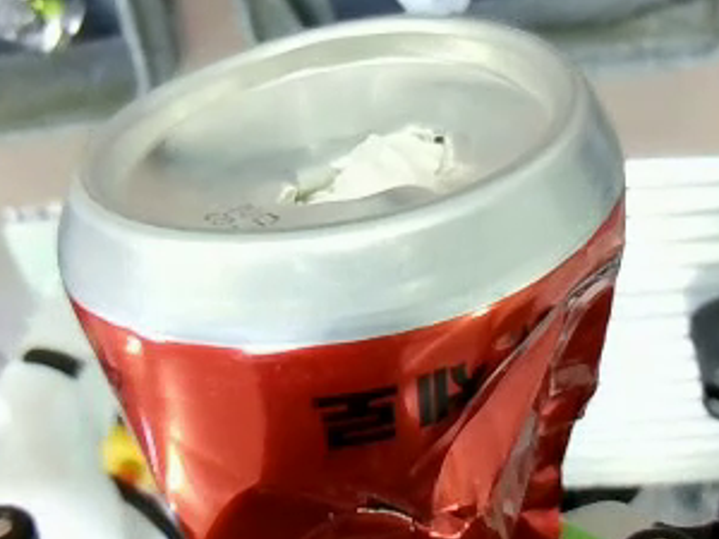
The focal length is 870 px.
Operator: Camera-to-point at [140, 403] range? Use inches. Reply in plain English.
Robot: The z-distance from the camera to the point at [140, 403] is 3.5 inches.
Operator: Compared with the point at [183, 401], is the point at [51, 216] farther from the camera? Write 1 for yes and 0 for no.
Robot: 1
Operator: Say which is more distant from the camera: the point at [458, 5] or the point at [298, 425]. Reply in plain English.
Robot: Comparing the point at [298, 425] and the point at [458, 5], the more distant object is the point at [458, 5].
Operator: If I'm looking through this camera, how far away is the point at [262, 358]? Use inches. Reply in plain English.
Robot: The photo places the point at [262, 358] at a depth of 3.1 inches.
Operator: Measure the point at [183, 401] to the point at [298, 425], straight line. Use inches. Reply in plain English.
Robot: In the real scene, the point at [183, 401] and the point at [298, 425] are separated by 0.5 inches, point to point.
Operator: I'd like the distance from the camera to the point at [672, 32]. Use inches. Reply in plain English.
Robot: The camera is separated from the point at [672, 32] by 19.1 inches.
